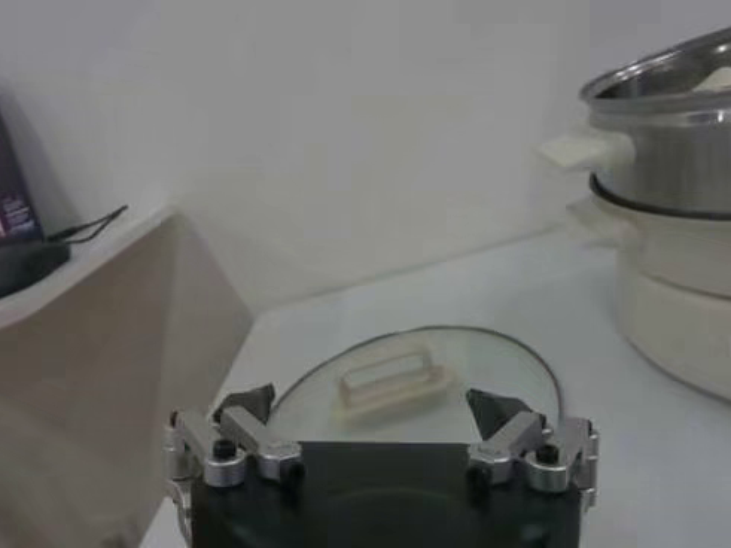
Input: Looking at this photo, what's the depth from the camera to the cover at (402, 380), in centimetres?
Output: 42.5
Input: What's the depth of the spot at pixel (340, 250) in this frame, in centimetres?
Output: 73.5
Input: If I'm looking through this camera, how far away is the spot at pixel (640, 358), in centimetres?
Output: 42.2
